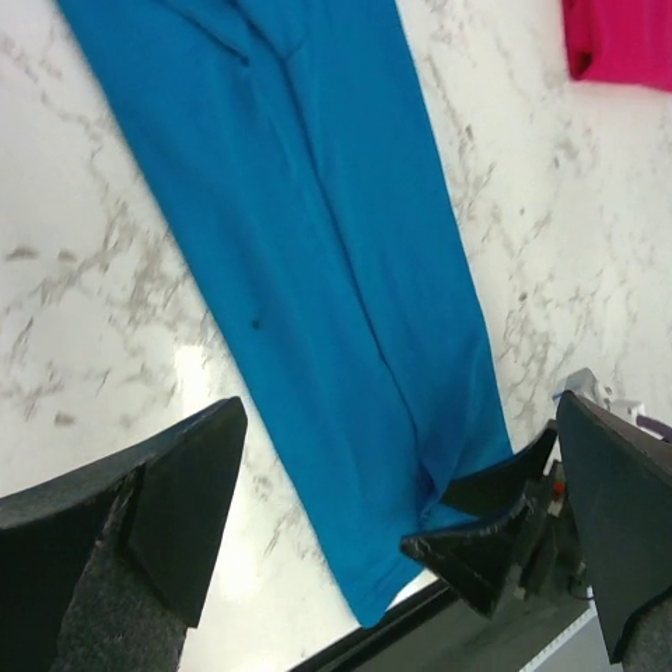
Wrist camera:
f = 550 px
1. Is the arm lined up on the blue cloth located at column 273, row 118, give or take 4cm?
No
